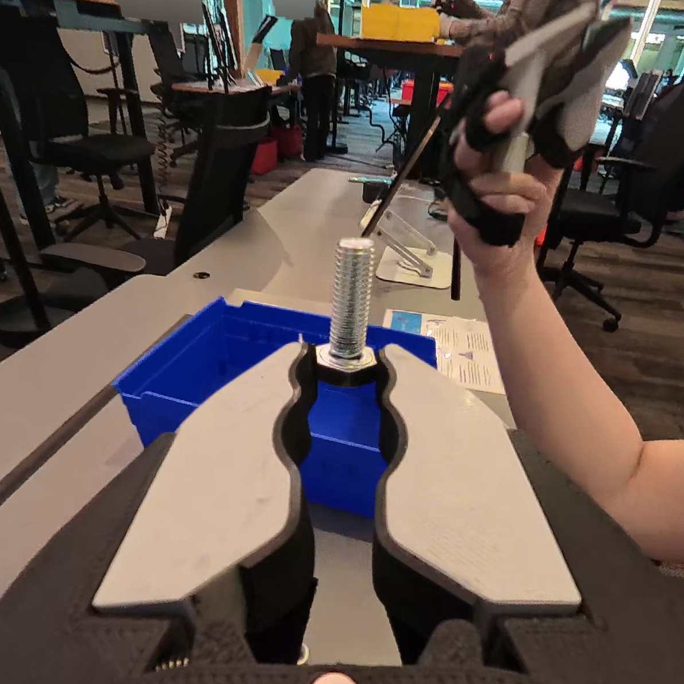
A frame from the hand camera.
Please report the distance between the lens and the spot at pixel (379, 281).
102.7 centimeters.
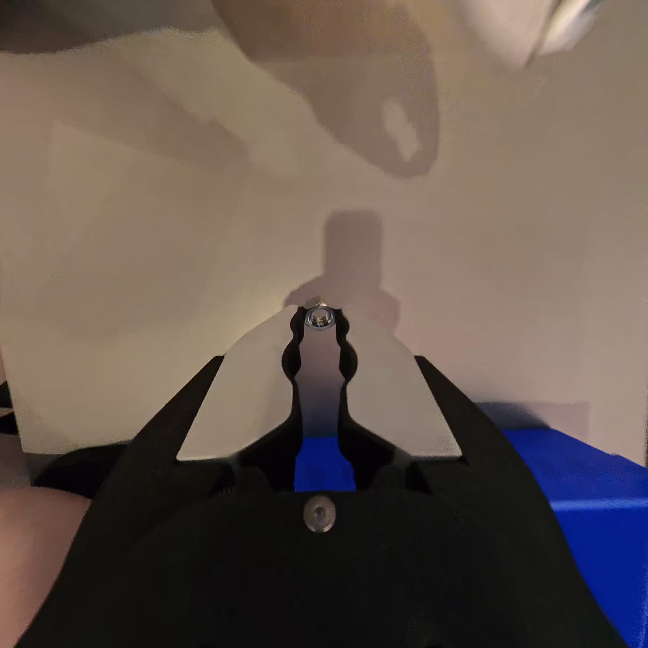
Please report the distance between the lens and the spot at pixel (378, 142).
22.4 centimeters.
